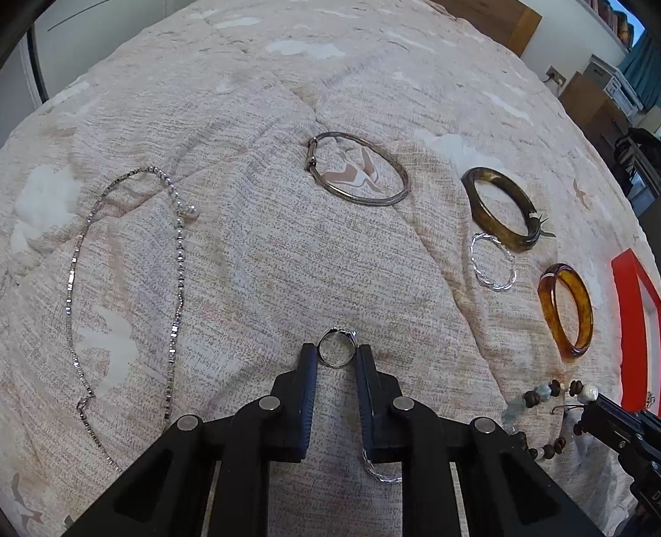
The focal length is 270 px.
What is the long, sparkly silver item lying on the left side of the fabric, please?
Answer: A necklace
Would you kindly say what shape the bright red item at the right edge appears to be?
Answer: A rectangular frame
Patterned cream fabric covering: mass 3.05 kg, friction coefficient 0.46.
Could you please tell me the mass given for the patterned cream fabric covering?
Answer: 3.05 kg
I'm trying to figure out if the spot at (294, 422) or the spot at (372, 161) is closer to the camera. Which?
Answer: That would be the spot at (294, 422).
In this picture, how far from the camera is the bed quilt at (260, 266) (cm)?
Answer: Its depth is about 11.8 cm.
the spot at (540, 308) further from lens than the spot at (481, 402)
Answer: Yes.
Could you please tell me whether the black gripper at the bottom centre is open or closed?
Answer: Partly open
